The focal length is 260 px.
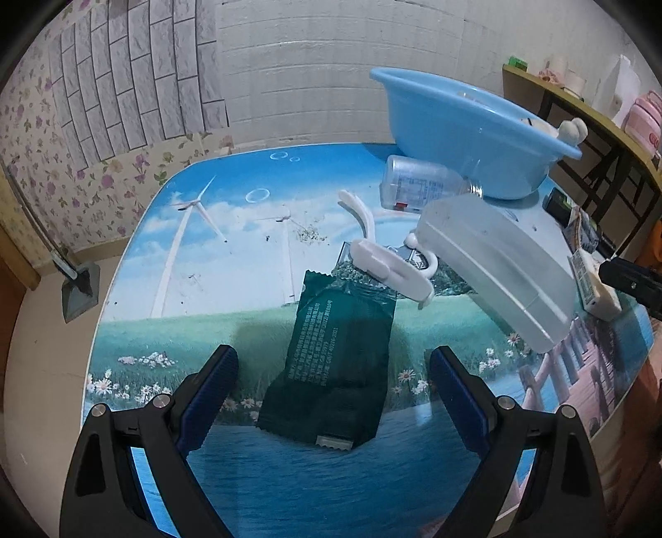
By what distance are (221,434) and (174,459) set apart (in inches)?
2.30

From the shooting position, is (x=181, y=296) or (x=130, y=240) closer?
(x=181, y=296)

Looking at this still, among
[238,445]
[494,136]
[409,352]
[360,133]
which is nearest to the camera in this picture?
[238,445]

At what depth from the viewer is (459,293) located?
5.60 inches

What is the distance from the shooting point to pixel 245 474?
8.1 cm

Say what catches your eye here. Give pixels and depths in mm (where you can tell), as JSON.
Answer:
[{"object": "dustpan", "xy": [78, 286]}, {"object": "clear bottle", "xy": [417, 188]}, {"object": "frosted plastic box", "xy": [496, 265], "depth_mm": 112}, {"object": "picture-printed table", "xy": [207, 257], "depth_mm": 159}, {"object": "dark green packet", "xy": [334, 364], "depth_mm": 106}]

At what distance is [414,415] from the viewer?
10.0 centimetres

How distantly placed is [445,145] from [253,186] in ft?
0.574

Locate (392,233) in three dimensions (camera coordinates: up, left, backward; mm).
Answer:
(31, -43, -175)

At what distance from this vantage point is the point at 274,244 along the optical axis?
16.6cm

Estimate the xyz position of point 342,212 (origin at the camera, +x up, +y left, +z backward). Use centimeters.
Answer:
(4.9, -0.8, -18.9)

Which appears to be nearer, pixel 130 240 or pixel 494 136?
pixel 494 136

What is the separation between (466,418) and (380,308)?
2.76 inches

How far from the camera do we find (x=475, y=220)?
0.433 ft

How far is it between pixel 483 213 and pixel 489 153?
71mm

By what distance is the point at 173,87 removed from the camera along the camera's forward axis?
45.7cm

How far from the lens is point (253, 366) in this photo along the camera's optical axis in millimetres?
114

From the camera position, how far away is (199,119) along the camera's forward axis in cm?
56.6
